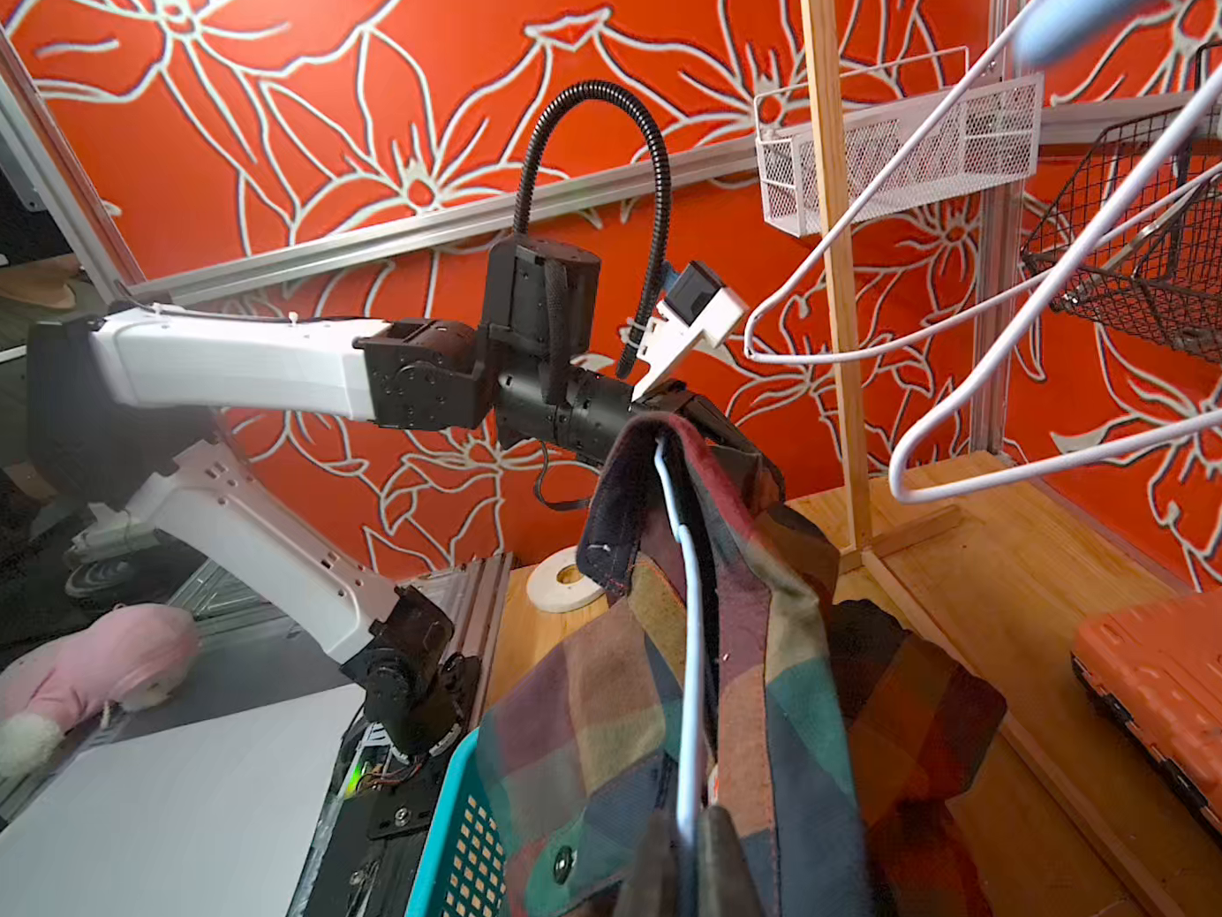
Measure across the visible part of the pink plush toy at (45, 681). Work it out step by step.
Actual size: about 10.0 cm
Edges: (29, 652), (72, 727)
Size in pixels = sqrt((72 - 29)^2 + (727 - 652)^2) = 86 px
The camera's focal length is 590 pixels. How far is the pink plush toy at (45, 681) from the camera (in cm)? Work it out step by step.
Distance from the camera = focal length * actual size / size in pixels = 590 * 10.0 / 86 = 68.6 cm
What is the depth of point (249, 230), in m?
0.664
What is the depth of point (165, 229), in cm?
65.4
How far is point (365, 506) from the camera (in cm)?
82.4
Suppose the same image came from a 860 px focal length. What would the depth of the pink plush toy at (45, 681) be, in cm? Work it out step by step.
Distance from the camera = focal length * actual size / size in pixels = 860 * 10.0 / 86 = 100.0 cm
